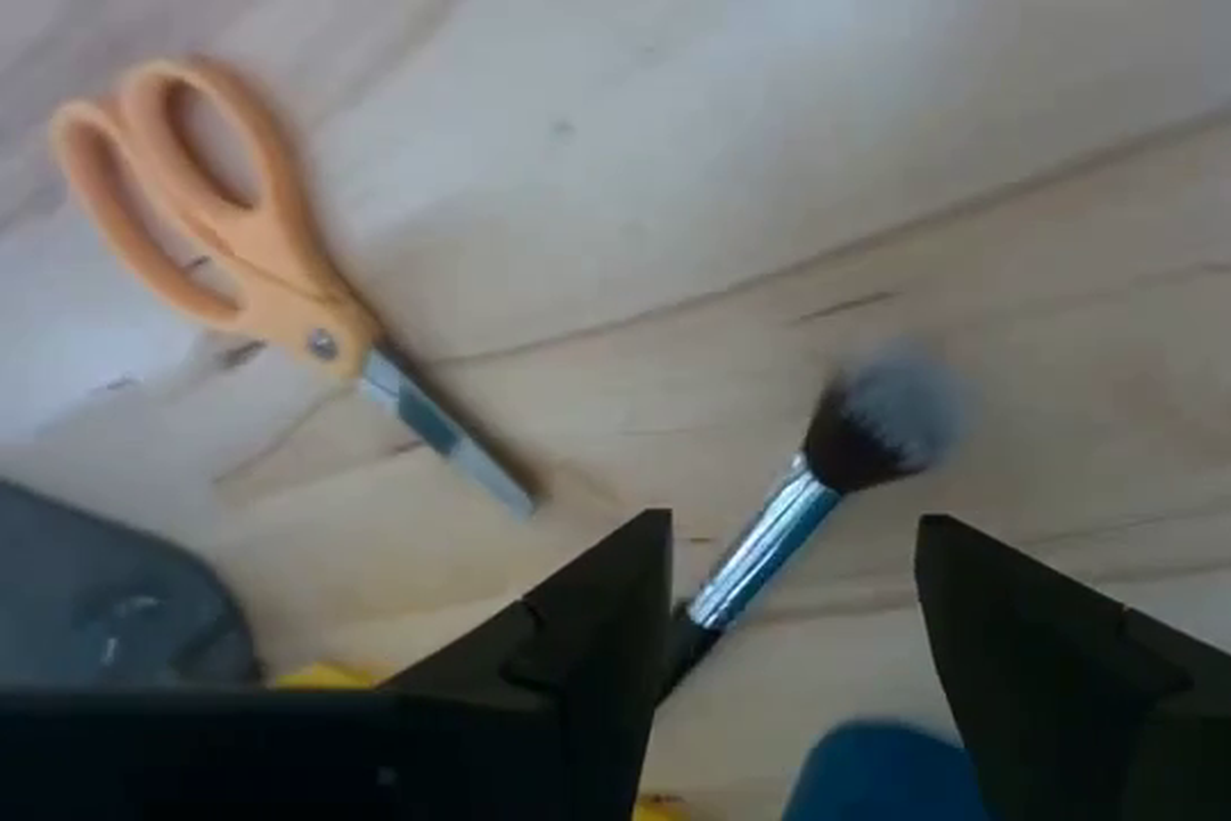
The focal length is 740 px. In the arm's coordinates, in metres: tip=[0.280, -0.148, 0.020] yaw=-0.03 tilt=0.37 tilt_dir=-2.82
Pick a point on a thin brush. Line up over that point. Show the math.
Thin brush: pixel (881, 436)
Where the gripper would land: (826, 481)
Offset right in the image: about 0.008 m
Offset up in the image: about 0.009 m
Image right, in the arm's axes = (cos(yaw), sin(yaw)) = (cos(-0.03), sin(-0.03)) = (1.000, -0.030)
Image up, in the arm's axes = (-sin(yaw), cos(yaw)) = (0.030, 1.000)
Move = offset right * image right + offset up * image up = 0.008 * (1.000, -0.030) + 0.009 * (0.030, 1.000) = (0.008, 0.009) m
Target = tip + move = (0.280, -0.148) + (0.008, 0.009) = (0.288, -0.139) m
Length of the move = sqrt(0.008^2 + 0.009^2) = 0.012 m
Lined up before moving (within 0.02 m)? 0.012 < 0.02, so yes
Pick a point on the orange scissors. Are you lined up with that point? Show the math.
Orange scissors: pixel (295, 309)
Where the gripper would land: (826, 481)
Offset right in the image: about -0.117 m
Offset up in the image: about 0.016 m
Image right, in the arm's axes = (cos(yaw), sin(yaw)) = (cos(-0.03), sin(-0.03)) = (1.000, -0.030)
Image up, in the arm's axes = (-sin(yaw), cos(yaw)) = (0.030, 1.000)
Move = offset right * image right + offset up * image up = -0.117 * (1.000, -0.030) + 0.016 * (0.030, 1.000) = (-0.117, 0.020) m
Target = tip + move = (0.280, -0.148) + (-0.117, 0.020) = (0.163, -0.128) m
Length of the move = sqrt((-0.117)^2 + 0.020^2) = 0.119 m
Lined up (within 0.02 m)? 0.119 >= 0.02, so no
